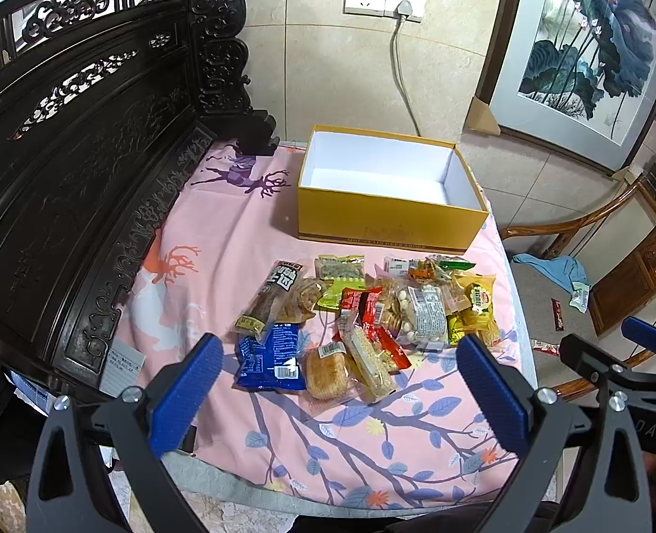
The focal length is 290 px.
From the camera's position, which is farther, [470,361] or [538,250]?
[538,250]

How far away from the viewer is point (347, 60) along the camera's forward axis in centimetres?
53.9

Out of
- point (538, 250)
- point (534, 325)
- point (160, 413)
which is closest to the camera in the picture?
point (160, 413)

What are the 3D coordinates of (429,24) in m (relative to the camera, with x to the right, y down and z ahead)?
(0.220, -0.531, 0.436)

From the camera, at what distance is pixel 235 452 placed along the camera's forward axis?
0.292 m

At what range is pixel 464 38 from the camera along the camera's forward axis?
44.7cm

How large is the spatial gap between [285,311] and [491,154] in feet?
2.347

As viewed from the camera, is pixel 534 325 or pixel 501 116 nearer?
pixel 501 116

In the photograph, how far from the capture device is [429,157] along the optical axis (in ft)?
1.952

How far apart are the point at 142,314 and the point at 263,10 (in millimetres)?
668

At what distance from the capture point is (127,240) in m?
0.392

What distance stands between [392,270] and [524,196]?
26.88 inches

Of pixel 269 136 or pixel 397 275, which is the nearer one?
pixel 397 275

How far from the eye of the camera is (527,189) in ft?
2.499

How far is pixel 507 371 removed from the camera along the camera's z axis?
0.081m

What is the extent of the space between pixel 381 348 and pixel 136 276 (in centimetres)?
43.3

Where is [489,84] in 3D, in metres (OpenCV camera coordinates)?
(0.376, -0.424, 0.498)

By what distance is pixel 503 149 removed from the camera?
26.30 inches

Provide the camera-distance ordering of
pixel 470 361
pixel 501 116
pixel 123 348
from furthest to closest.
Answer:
pixel 501 116, pixel 123 348, pixel 470 361

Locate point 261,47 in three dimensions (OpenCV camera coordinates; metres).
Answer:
(-0.162, -0.509, 0.519)

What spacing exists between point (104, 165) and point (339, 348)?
1.465ft

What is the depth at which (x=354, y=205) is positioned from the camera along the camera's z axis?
1.455ft

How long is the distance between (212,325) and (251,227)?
0.685ft
